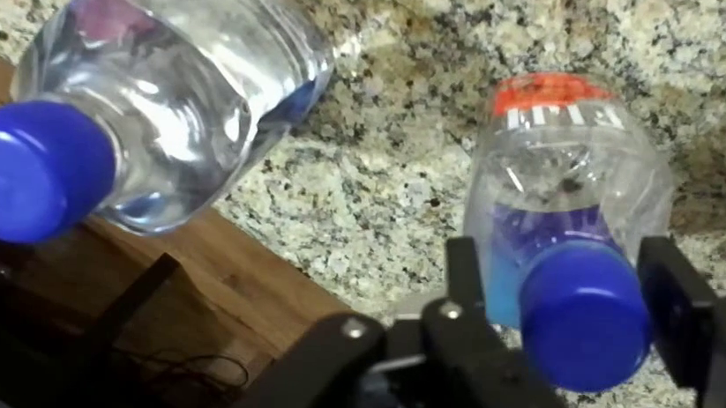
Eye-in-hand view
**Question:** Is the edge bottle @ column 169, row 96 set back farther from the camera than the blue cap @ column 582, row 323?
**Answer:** Yes.

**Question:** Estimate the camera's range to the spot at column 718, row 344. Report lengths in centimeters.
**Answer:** 11.3cm.

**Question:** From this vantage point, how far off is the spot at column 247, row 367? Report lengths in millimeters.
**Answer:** 1485mm.

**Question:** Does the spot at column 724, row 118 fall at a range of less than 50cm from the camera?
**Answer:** Yes.

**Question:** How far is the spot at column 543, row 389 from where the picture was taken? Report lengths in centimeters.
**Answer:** 9.3cm.

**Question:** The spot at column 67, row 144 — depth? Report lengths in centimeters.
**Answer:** 15.3cm.

